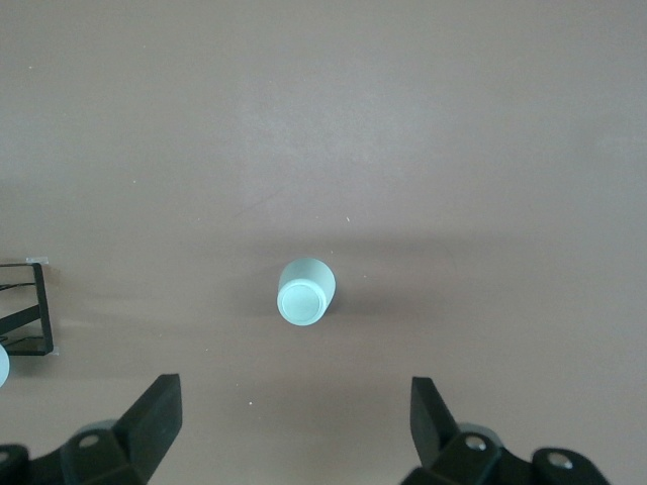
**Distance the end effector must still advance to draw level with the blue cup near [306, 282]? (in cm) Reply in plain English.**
Moving straight along its axis, the tool tip reaches the level of the blue cup near [306, 282] after 27.8 cm.

